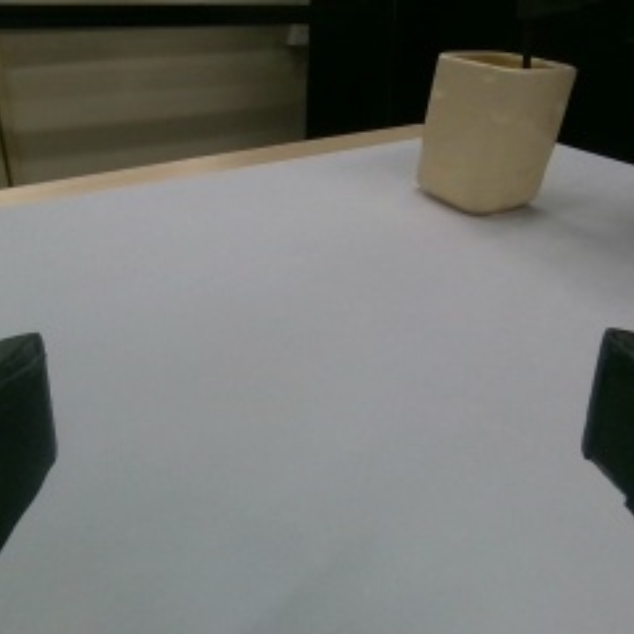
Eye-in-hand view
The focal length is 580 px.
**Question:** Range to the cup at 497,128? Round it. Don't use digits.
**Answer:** Forty-one centimetres.

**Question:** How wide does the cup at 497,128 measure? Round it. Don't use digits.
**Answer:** Ten centimetres.

